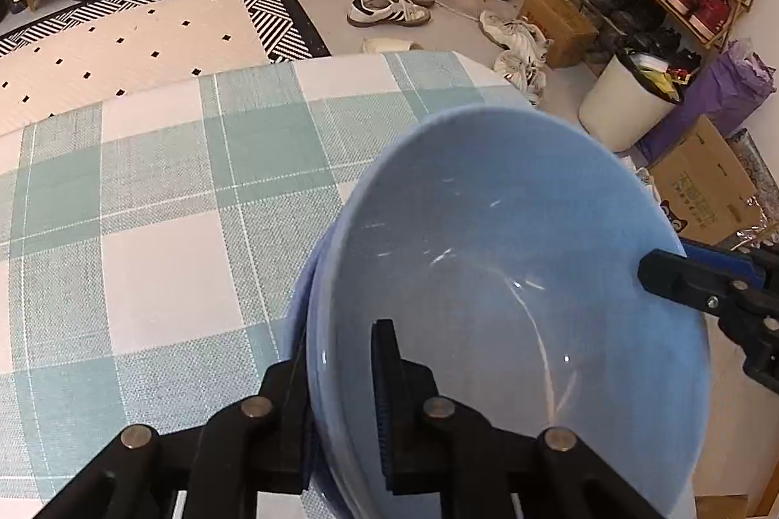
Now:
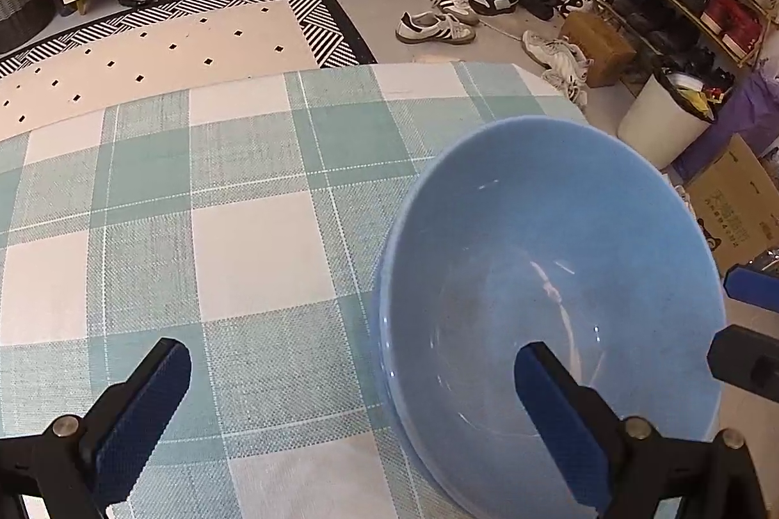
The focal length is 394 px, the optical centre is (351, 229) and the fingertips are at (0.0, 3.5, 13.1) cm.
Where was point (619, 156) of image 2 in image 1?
[571, 146]
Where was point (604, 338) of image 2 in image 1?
[574, 355]
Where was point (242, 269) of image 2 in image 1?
[150, 298]
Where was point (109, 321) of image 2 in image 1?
[31, 355]
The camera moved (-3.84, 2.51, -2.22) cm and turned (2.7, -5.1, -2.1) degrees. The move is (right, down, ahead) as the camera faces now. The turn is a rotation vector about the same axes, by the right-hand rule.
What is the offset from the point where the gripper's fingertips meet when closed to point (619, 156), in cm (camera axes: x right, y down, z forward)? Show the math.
Same point in image 1: (571, 146)
Lens distortion: too large to triangulate
Depth ≈ 19.9 cm
Right of the camera ≈ 16.6 cm
Down from the camera ≈ -4.5 cm
From the fingertips = (right, down, depth) - fingertips = (16.6, -4.5, 19.9) - (0.0, 3.5, 13.1) = (16.6, -8.0, 6.8) cm
If I closed now, would that point be between the fingertips? no
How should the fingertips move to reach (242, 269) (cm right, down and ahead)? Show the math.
Same point in image 1: (150, 298)
Lens distortion: too large to triangulate
Depth ≈ 26.3 cm
Right of the camera ≈ -7.5 cm
Down from the camera ≈ 2.8 cm
From the fingertips = (right, down, depth) - fingertips = (-7.5, 2.8, 26.3) - (0.0, 3.5, 13.1) = (-7.5, -0.7, 13.2) cm
If I closed now, would that point be between the fingertips? no
